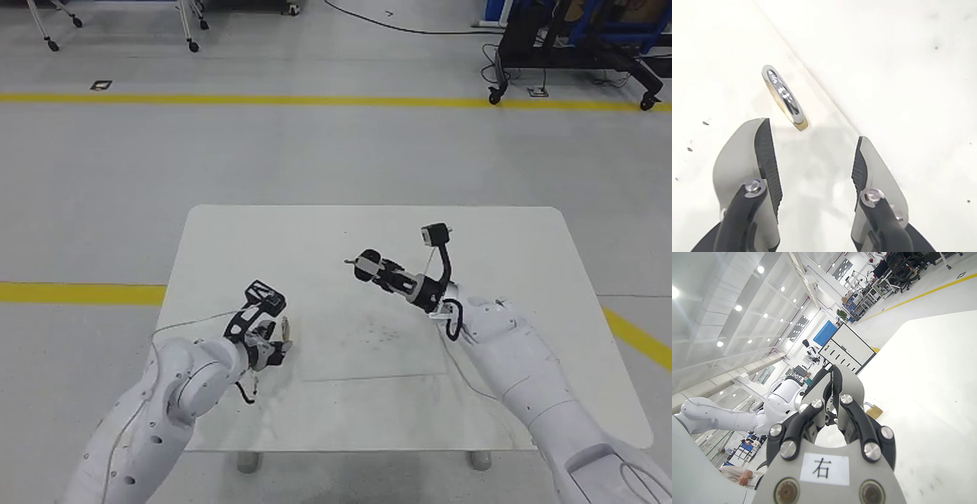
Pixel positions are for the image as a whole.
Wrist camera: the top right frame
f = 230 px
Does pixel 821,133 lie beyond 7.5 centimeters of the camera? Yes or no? Yes
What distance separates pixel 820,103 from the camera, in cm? It's roughly 18.4 centimeters from the lens.
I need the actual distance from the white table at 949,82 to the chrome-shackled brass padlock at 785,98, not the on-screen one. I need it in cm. Estimated: 13.6 centimeters.
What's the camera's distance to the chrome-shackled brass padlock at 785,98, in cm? 15.5 centimeters or so.
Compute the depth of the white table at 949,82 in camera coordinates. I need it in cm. That's 19.1 centimeters.
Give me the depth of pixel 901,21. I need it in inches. That's 7.5 inches.
